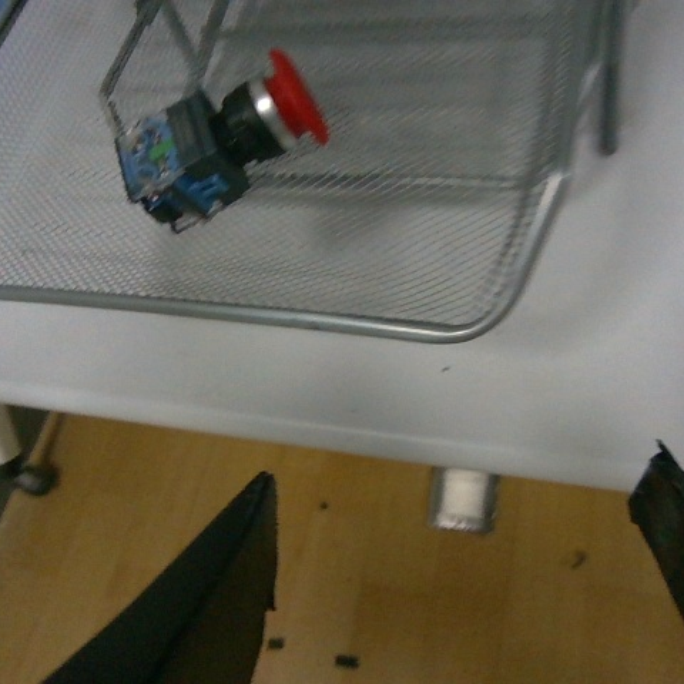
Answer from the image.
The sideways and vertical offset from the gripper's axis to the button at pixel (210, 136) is 7.6 centimetres left and 3.2 centimetres up.
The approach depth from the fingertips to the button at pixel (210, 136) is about 15.1 centimetres.
